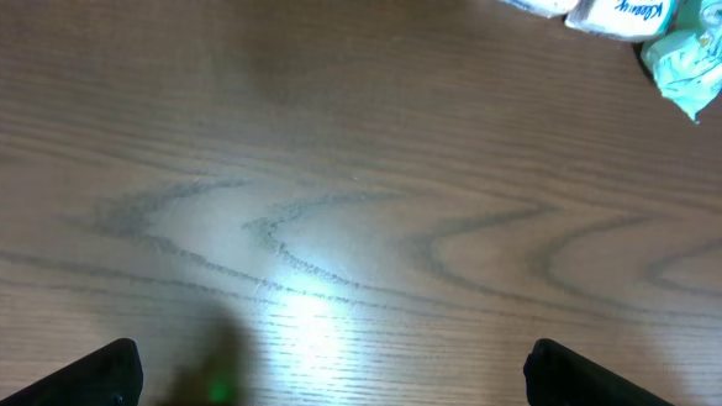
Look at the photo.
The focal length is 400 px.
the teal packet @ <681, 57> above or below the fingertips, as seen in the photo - Above.
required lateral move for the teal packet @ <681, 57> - Right.
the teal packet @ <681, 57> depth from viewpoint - 0.246 m.
